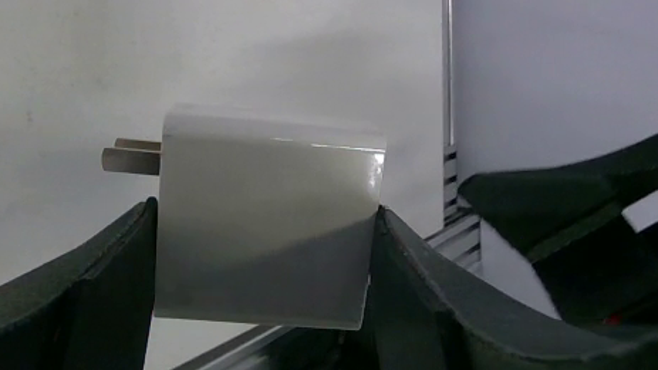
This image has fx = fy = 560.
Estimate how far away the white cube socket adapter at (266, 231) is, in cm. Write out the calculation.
Actual size ≈ 5.4 cm
Edges: (259, 323), (276, 117)
Apparent size = √((276 - 259)² + (323 - 117)²) = 207 px
Distance = focal length × actual size / apparent size = 560 × 5.4 / 207 = 14.6 cm
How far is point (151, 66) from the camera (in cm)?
35.0
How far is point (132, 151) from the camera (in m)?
0.152
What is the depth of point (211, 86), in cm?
38.6
